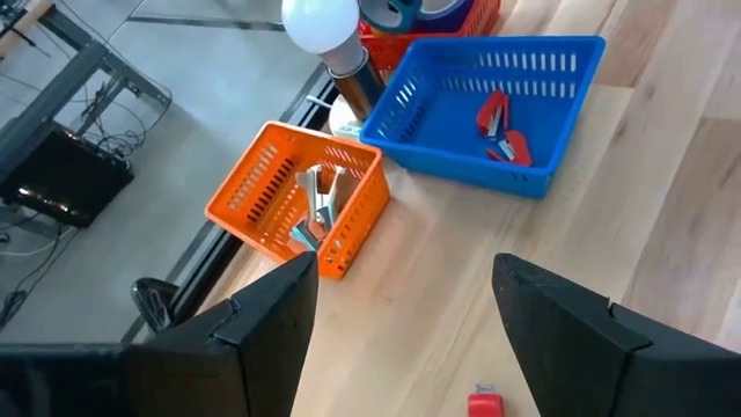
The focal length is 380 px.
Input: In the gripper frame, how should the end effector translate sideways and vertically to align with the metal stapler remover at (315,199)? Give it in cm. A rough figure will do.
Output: Left: 6 centimeters; down: 5 centimeters
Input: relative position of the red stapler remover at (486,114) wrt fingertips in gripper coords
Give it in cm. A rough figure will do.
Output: Right: 8 centimeters; up: 3 centimeters; forward: 22 centimeters
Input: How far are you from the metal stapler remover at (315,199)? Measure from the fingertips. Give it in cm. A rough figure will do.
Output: Around 24 centimeters
